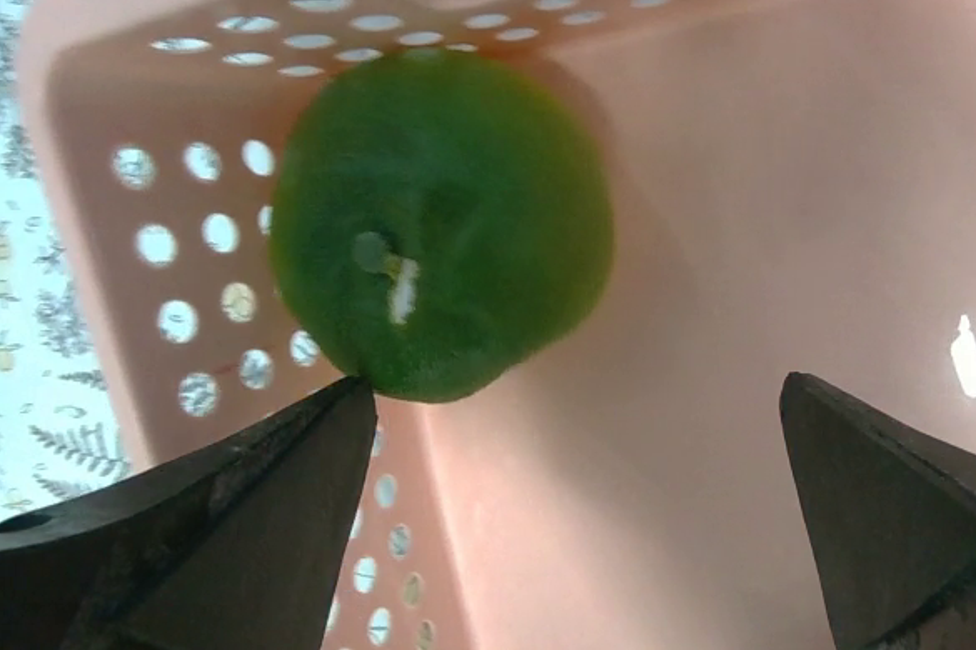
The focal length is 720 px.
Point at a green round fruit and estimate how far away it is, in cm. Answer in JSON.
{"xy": [439, 222], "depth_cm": 13.1}
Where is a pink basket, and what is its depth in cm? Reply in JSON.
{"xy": [935, 147], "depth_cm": 15.4}
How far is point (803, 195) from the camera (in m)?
0.164
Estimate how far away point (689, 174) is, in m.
0.170
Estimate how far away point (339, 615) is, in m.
0.170
